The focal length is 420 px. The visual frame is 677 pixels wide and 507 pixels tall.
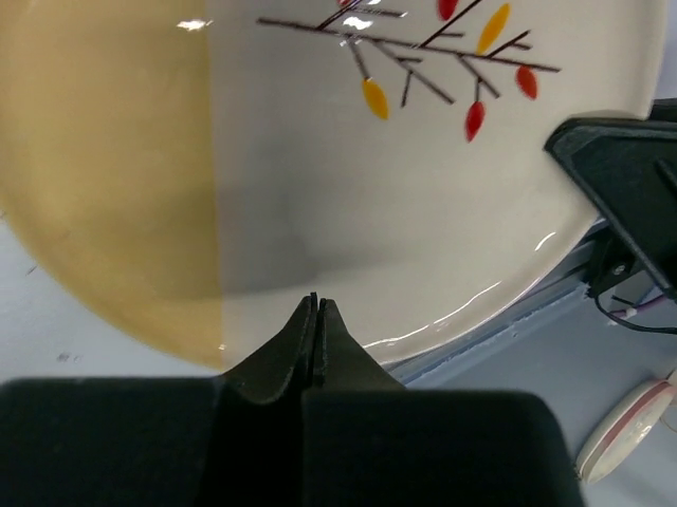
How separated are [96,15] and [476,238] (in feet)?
0.55

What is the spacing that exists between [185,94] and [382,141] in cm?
7.8

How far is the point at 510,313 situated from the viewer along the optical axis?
1.054 feet

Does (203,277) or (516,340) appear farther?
(516,340)

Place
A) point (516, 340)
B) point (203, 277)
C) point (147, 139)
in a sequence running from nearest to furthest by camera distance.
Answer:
point (147, 139) < point (203, 277) < point (516, 340)

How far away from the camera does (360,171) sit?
17.7cm

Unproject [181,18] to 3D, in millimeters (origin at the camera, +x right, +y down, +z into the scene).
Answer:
(-48, -73, 126)

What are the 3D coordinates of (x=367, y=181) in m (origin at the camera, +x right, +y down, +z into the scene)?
(0.013, -0.033, 0.180)

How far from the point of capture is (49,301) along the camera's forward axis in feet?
0.50

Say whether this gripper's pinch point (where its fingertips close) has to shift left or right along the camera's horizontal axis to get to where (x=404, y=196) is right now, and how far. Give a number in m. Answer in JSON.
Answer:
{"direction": "right", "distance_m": 0.036}

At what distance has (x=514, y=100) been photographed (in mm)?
167

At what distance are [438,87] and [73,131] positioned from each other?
13.1 cm

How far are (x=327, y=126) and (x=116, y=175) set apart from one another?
79mm

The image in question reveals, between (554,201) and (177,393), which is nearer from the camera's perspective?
(177,393)

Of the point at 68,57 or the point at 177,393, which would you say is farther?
the point at 68,57

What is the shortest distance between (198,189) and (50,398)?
130 mm

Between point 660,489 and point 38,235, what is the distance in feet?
3.41

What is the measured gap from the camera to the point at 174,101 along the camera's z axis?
0.452 ft

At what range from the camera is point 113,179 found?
0.457 feet

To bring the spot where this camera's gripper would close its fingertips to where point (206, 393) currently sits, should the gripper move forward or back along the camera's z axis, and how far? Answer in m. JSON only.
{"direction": "back", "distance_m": 0.114}

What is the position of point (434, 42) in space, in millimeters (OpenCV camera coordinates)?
(36, -80, 154)

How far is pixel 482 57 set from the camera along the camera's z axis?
158 millimetres

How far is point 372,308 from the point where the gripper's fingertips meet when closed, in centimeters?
5.1

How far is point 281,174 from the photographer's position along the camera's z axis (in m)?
0.17

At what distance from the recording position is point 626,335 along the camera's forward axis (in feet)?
1.60

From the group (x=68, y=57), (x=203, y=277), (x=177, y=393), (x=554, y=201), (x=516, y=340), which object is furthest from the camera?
(x=516, y=340)

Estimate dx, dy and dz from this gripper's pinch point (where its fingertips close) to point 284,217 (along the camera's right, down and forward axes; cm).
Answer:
(-1.6, -3.4, 2.5)
